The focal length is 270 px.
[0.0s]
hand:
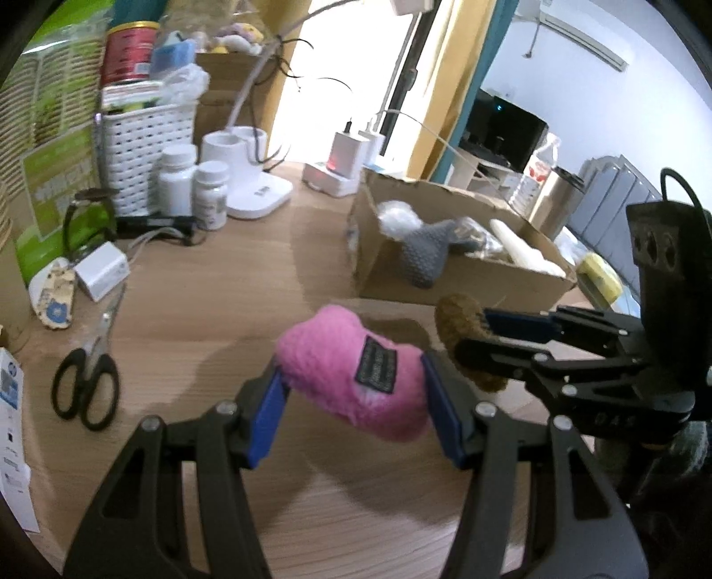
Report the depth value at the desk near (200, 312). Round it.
7in
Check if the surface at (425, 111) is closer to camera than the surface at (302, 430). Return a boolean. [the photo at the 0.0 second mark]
False
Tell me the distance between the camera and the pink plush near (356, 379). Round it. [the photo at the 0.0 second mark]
4in
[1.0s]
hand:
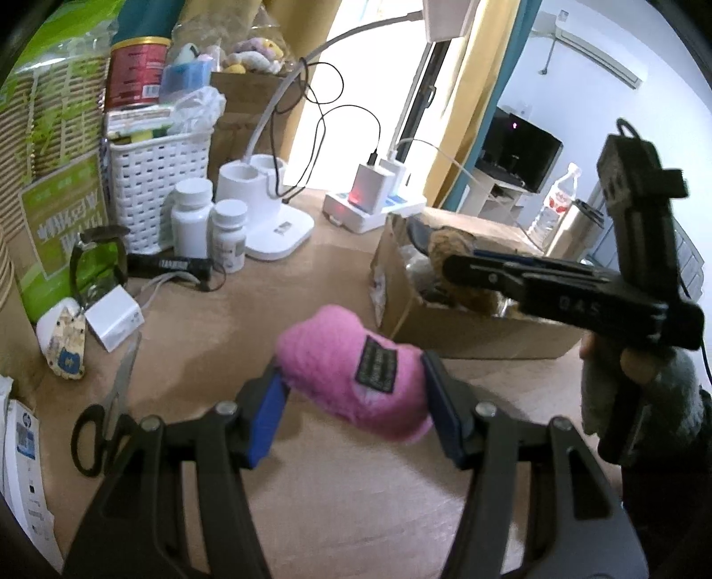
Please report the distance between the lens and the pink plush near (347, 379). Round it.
4in
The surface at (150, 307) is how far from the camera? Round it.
7in
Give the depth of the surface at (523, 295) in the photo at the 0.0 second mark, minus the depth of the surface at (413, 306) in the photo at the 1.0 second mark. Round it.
3in
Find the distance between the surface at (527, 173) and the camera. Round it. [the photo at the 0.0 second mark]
19in
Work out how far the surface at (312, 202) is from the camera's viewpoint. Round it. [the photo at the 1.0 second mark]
15in
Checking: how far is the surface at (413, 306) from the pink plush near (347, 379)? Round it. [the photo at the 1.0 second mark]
4in
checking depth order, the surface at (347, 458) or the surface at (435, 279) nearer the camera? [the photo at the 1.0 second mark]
The surface at (347, 458)
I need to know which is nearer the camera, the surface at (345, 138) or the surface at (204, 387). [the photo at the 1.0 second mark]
The surface at (204, 387)
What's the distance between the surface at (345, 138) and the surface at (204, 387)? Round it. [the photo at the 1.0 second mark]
56in
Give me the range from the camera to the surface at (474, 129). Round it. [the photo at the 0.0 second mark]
58in
